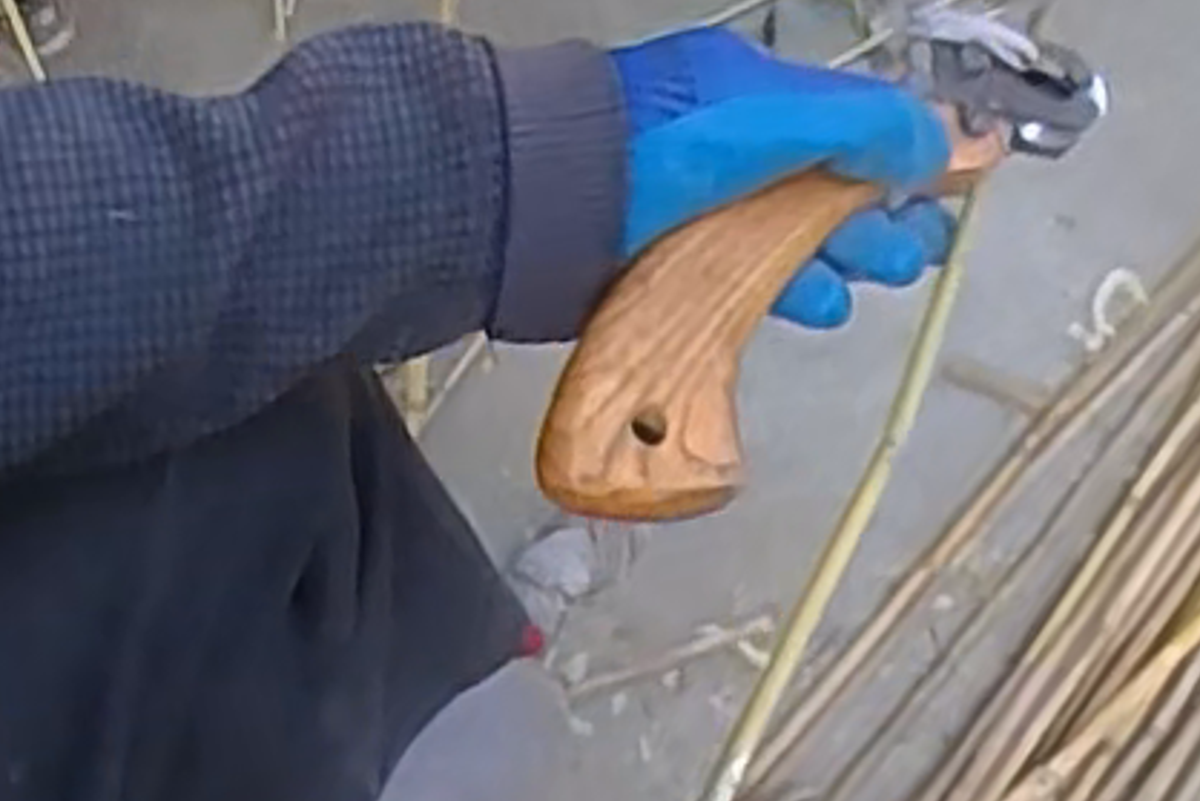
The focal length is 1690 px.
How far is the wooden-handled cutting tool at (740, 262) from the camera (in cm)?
46.4
